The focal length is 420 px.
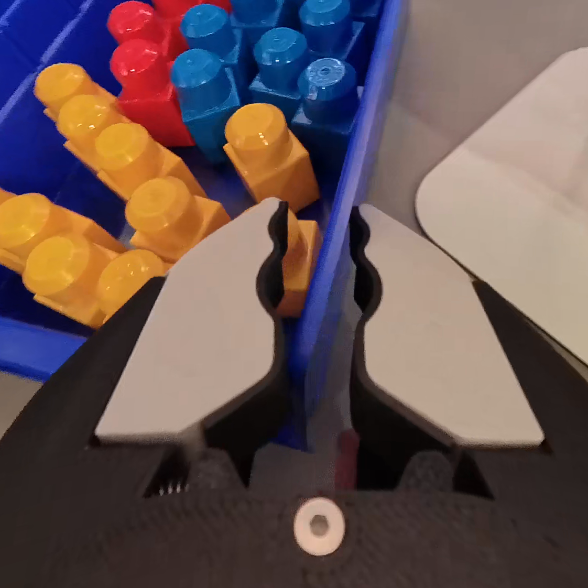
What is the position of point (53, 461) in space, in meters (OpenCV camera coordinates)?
(-0.034, 0.023, 0.067)

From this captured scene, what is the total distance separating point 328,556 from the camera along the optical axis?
0.175 ft

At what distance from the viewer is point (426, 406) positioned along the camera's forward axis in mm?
71

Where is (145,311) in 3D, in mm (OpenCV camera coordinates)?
(-29, 2, 89)

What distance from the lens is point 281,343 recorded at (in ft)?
0.267

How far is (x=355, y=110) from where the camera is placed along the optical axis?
17.6 centimetres

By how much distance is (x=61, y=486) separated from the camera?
64 millimetres

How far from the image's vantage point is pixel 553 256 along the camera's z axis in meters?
0.184

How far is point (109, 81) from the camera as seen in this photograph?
249 mm

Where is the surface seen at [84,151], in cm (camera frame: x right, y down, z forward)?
(-9.2, -6.6, 18.6)

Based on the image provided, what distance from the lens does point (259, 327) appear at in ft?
0.278

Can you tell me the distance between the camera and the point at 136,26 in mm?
205
